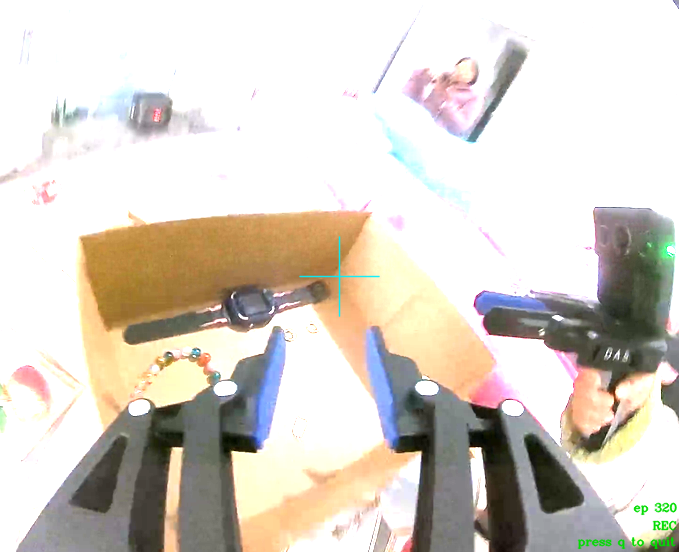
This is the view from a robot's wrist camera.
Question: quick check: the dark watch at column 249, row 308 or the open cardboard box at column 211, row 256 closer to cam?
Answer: the open cardboard box

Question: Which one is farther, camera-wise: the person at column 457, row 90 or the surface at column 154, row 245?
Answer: the person at column 457, row 90

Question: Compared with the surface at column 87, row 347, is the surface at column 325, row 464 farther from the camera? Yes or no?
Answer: yes

